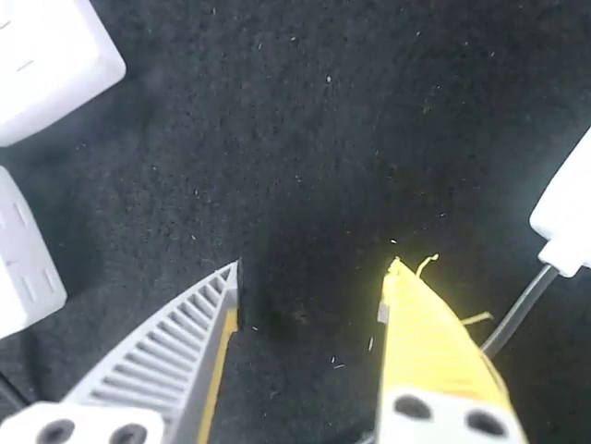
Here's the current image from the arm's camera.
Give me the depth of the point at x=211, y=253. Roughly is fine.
roughly 0.14 m

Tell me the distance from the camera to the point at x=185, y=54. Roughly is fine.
roughly 0.14 m

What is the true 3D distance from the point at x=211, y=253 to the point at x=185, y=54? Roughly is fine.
roughly 0.07 m

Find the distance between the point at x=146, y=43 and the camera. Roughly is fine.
roughly 0.14 m

